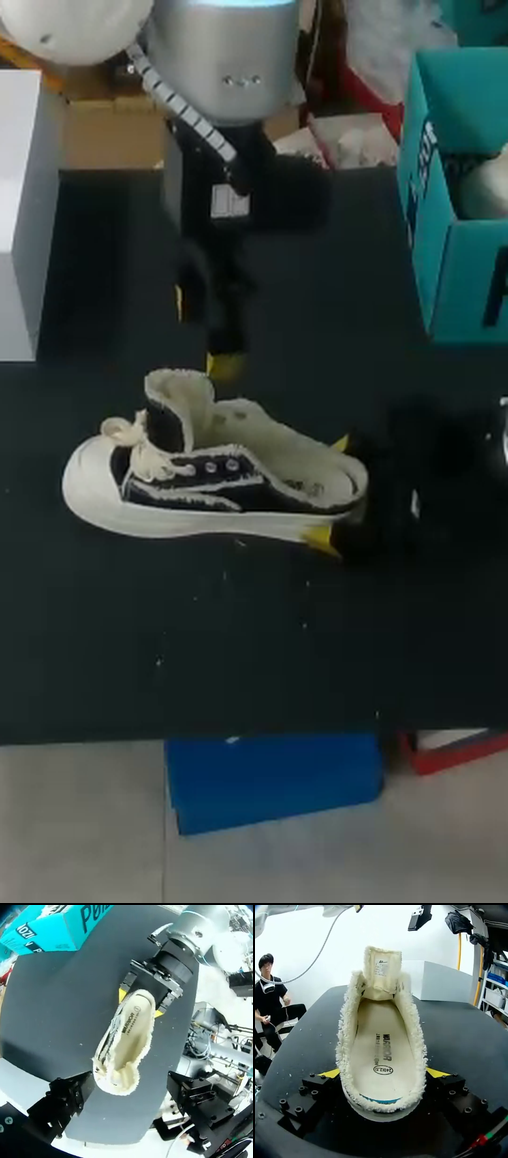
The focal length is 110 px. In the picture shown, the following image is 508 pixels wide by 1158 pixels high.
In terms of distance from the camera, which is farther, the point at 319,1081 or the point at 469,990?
the point at 469,990

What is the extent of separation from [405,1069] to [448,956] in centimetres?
180.8

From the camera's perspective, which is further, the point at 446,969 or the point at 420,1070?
the point at 446,969

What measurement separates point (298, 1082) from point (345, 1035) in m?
0.095

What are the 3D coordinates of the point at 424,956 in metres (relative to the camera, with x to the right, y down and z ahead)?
(0.619, -1.081, 1.242)

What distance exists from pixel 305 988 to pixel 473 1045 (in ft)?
5.808

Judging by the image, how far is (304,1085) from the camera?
0.208 ft

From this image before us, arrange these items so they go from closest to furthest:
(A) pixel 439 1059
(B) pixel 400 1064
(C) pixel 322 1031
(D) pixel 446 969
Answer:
(B) pixel 400 1064 → (A) pixel 439 1059 → (C) pixel 322 1031 → (D) pixel 446 969

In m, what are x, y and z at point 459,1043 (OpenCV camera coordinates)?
(0.143, 0.022, 0.166)

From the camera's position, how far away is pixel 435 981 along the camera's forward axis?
1.089 ft

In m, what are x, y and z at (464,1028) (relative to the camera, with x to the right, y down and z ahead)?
(0.196, -0.006, 0.210)

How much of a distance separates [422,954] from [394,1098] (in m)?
1.737

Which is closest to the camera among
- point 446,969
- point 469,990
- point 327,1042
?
point 327,1042

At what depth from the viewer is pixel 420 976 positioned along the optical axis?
332 millimetres

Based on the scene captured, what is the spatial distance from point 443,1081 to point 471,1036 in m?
0.195

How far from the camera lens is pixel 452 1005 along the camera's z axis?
35.2cm

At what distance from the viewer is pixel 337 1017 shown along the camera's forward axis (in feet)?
0.796

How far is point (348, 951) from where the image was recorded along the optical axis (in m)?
1.129

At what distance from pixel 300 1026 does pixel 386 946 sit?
1.526 metres

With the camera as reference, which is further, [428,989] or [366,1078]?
[428,989]

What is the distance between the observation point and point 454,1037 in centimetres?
18.1

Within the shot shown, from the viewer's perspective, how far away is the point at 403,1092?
74mm

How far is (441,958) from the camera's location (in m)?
1.192
